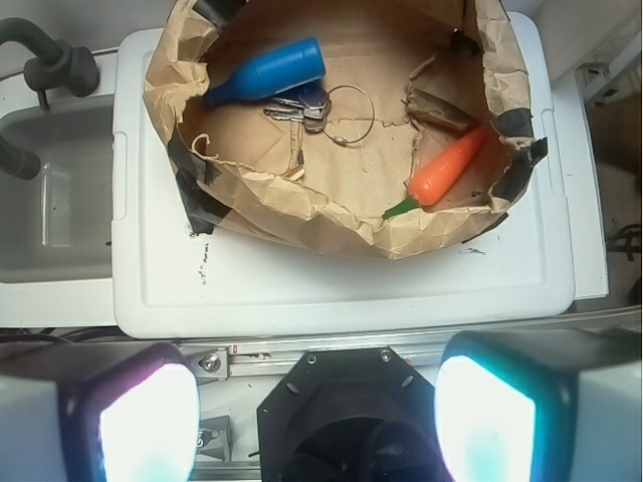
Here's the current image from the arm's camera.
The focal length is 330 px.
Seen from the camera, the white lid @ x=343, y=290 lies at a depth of 11.4 inches.
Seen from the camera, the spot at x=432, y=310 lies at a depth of 11.2 inches.
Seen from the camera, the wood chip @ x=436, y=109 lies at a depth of 11.3 inches.
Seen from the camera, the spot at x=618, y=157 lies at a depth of 11.6 inches.
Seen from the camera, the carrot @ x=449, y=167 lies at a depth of 10.7 inches.
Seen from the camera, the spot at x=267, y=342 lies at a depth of 11.4 inches.
